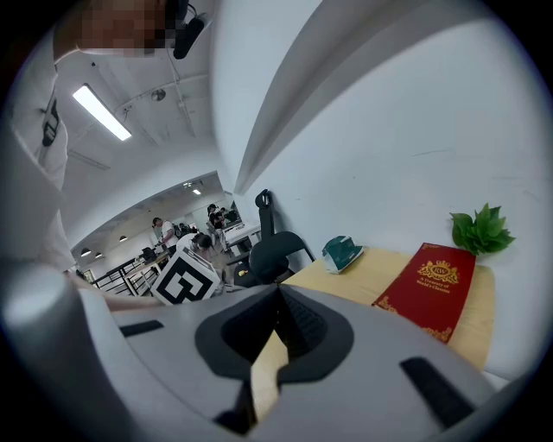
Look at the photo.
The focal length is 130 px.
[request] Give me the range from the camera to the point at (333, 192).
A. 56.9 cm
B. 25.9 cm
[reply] A. 56.9 cm
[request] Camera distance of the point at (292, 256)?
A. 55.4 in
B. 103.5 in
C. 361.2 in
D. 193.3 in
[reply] A. 55.4 in
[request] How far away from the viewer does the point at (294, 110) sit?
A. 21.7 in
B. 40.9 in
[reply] A. 21.7 in
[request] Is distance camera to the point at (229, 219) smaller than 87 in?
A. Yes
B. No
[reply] B. No
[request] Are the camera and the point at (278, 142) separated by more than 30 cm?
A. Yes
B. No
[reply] A. Yes
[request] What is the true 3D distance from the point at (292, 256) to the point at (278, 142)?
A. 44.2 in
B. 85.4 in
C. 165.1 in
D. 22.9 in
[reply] A. 44.2 in
